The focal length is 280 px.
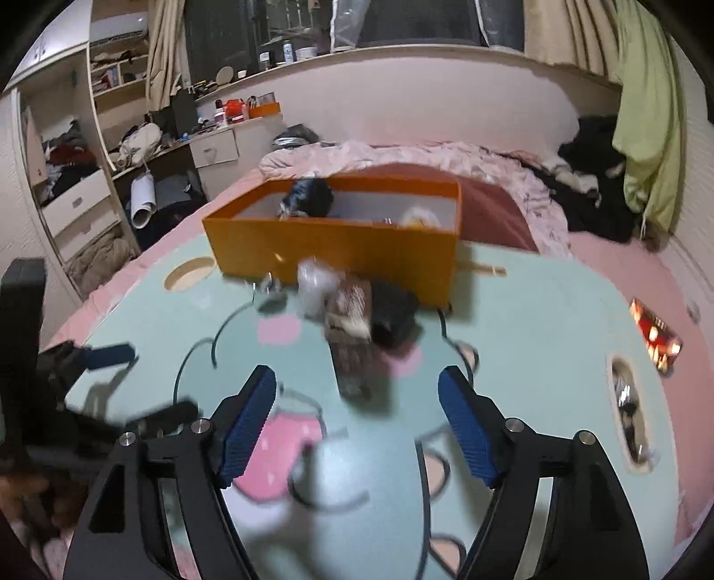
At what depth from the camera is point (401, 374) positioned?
168mm

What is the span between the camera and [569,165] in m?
0.81

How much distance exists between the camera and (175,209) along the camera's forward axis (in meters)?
1.37

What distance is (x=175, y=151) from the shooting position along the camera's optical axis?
1.36m

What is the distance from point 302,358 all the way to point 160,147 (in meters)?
2.02

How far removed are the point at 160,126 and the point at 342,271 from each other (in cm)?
214.6

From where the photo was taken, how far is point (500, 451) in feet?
0.20

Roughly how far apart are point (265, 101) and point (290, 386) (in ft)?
5.58

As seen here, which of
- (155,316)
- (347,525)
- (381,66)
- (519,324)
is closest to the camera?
(347,525)

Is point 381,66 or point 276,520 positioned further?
point 381,66

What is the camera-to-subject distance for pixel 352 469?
0.12 metres

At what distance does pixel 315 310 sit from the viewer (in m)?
0.21

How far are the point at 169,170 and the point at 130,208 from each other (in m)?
0.41

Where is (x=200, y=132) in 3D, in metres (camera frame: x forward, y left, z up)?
(1.282, 0.953, 1.038)

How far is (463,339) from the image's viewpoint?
184mm

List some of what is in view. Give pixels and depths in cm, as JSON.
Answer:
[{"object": "brown card box", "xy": [353, 339], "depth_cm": 13.0}, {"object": "orange box", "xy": [339, 241], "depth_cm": 19.6}]

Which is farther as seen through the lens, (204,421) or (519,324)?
(519,324)

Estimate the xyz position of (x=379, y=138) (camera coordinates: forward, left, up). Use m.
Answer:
(1.265, -0.134, 0.842)
